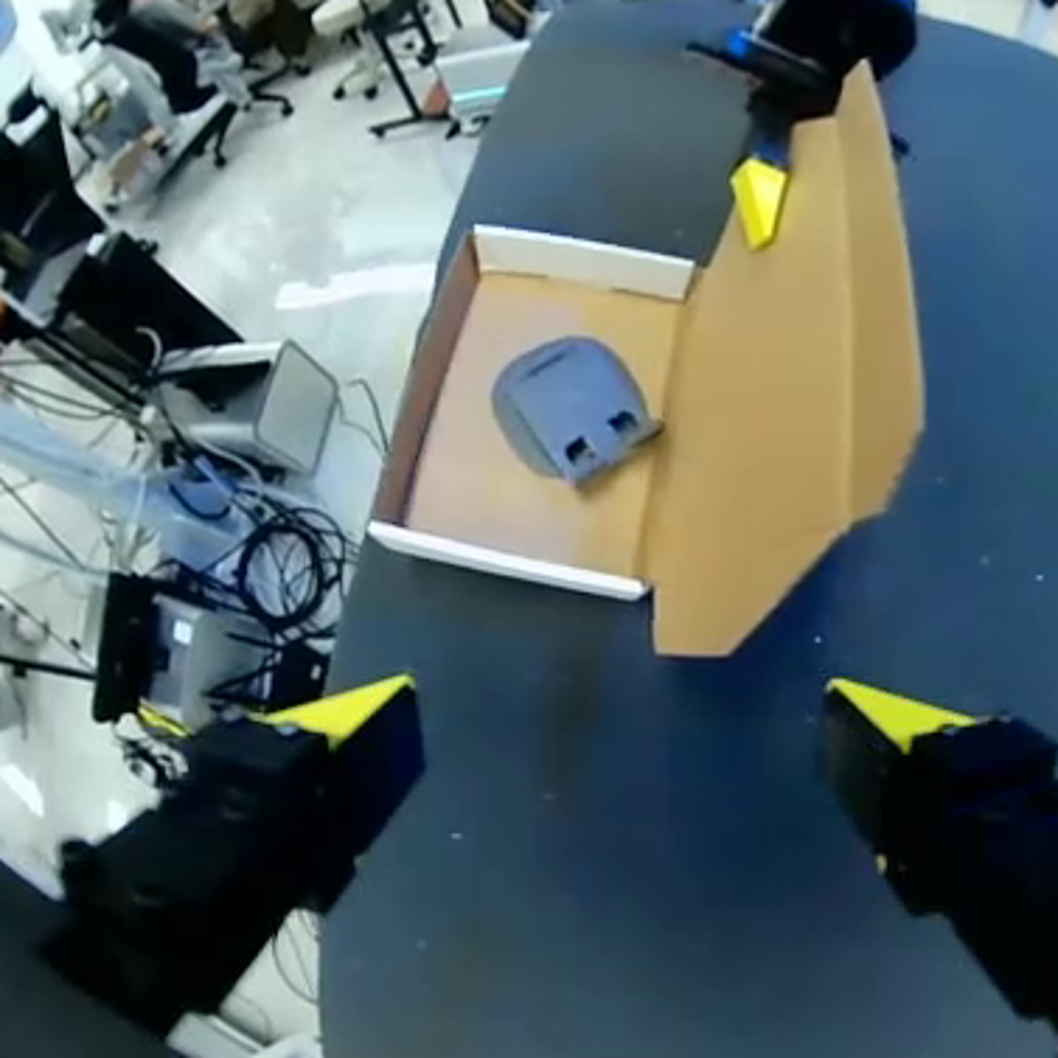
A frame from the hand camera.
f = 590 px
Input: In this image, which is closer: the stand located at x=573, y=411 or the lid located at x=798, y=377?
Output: the lid
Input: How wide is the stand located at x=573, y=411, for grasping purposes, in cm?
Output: 8.3 centimetres
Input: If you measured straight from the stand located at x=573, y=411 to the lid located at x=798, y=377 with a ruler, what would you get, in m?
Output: 0.171 metres
